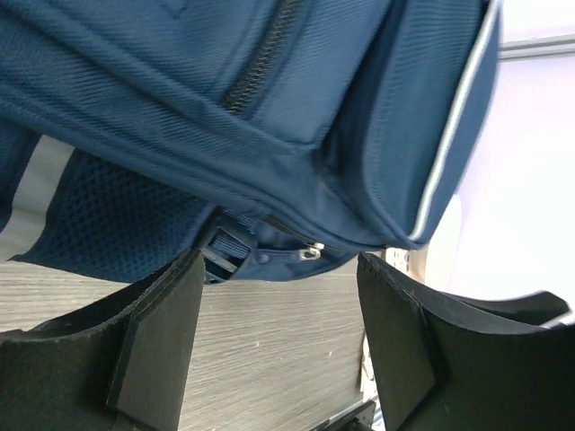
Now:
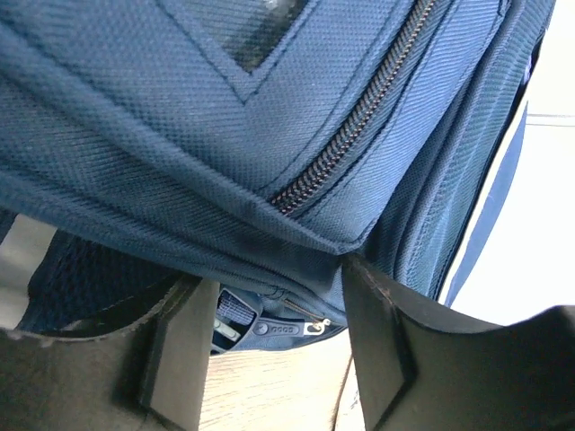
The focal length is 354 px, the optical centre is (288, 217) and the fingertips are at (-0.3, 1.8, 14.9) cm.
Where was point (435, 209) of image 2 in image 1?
[386, 114]
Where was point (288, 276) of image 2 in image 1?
[265, 189]
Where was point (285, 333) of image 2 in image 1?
[284, 260]
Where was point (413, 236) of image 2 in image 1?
[369, 140]
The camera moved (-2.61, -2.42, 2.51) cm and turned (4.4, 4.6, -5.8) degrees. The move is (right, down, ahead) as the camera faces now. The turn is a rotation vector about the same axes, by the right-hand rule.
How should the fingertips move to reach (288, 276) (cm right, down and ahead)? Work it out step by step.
In image 1: (265, 189)
Lens distortion: small
With the camera's turn undone = (265, 189) rotated by (-4.4, -4.6, 5.8) degrees = (238, 212)
Shift in y = 212 - 276 = -64 px
Pixels from centre = 212 - 217 = -5 px
Depth = (focal length * move down - pixels from centre * move ahead) / shift = (354 * (-2.42) - (-5) * 2.51) / (-64) = (-856.68 - (-12.55)) / (-64) = -844.13 / (-64) = 13.2 cm
Right of the camera = (x - centre x) * depth / focal length = (288 - 288) * 13.2 / 354 = 0.0 cm
Down from the camera = (y - centre y) * depth / focal length = (276 - 217) * 13.2 / 354 = 2.2 cm
Offset = (right, down, depth) - fingertips = (0.0, 2.2, 13.2) - (-0.3, 1.8, 14.9) = (0.3, 0.4, -1.7) cm
Would the fingertips close on that exact spot? maybe
